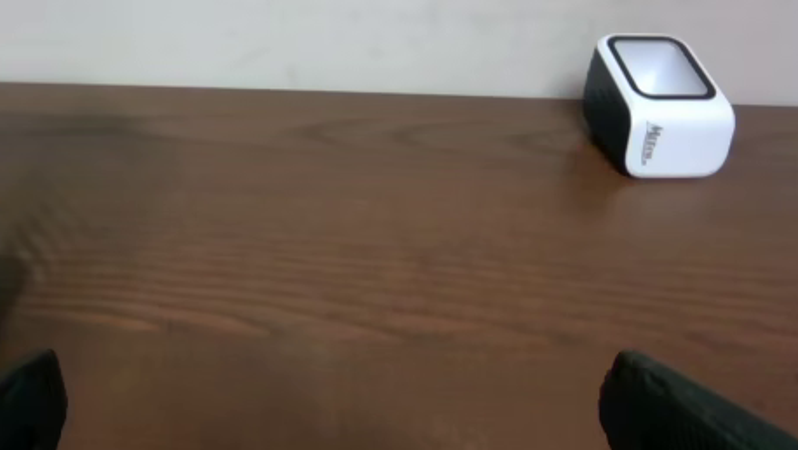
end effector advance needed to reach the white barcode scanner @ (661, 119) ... 35.3 centimetres.
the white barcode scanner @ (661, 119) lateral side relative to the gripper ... Right.
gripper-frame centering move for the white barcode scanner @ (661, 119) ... Right 26.6 centimetres and down 8.3 centimetres.
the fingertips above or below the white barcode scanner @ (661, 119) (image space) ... Below.
